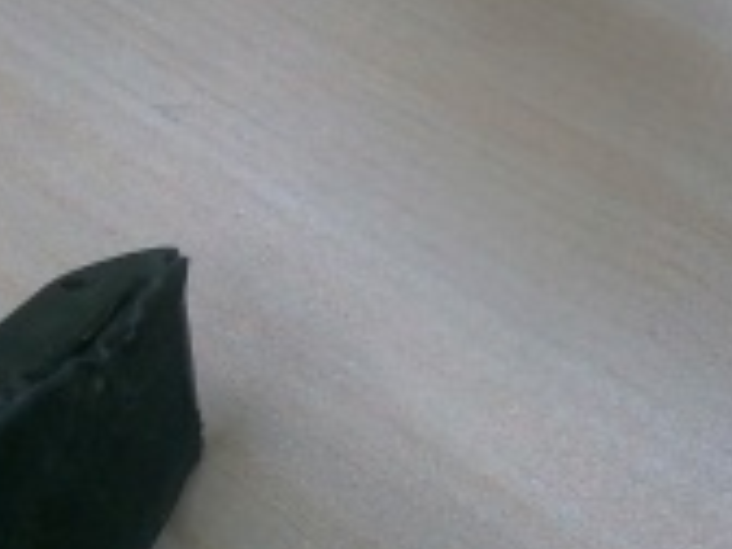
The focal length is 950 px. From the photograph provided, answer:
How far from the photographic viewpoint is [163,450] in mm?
86

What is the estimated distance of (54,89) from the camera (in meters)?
0.131

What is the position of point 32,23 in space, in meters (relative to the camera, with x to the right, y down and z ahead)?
(-0.045, -0.035, 0.136)

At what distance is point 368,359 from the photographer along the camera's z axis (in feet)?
0.356

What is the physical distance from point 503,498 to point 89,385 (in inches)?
1.81

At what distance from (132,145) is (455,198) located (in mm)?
42

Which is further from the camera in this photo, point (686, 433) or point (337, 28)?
point (337, 28)

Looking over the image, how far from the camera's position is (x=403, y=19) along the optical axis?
12.9 centimetres

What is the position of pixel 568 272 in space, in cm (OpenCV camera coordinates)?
(2.4, 0.0, 11.0)

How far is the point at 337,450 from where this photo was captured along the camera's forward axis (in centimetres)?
10.5

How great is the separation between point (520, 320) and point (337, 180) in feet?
0.096

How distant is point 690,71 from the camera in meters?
0.119

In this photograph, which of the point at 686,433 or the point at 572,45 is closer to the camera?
the point at 686,433

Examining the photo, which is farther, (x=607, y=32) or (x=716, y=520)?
(x=607, y=32)

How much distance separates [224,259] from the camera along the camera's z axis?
0.382ft

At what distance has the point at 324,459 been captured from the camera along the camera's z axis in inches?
4.11

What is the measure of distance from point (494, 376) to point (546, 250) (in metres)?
0.017

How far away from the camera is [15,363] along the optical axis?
0.071 metres

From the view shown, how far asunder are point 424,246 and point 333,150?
0.060 feet

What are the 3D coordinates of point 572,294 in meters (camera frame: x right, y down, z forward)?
(0.024, 0.002, 0.108)

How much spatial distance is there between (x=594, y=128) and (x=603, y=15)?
1.9 cm
